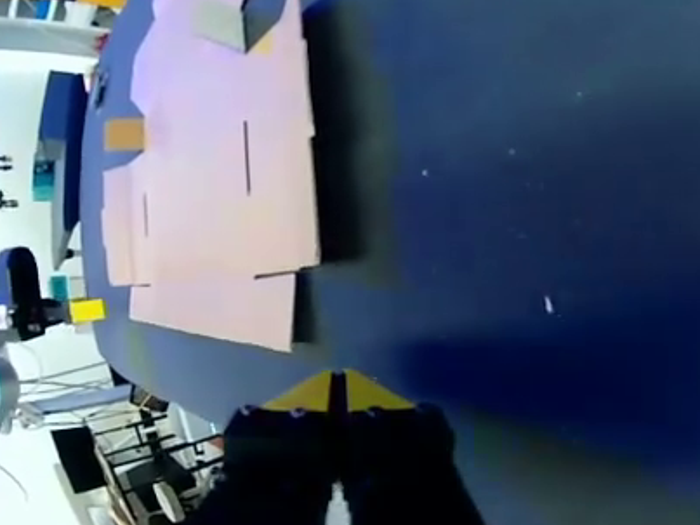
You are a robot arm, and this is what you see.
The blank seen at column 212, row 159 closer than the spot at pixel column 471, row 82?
no
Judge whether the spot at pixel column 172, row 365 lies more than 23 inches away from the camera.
no
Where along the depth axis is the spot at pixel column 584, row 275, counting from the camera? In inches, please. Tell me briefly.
Its depth is about 3.8 inches.
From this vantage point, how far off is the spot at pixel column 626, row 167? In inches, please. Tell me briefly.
I'd estimate 3.3 inches.
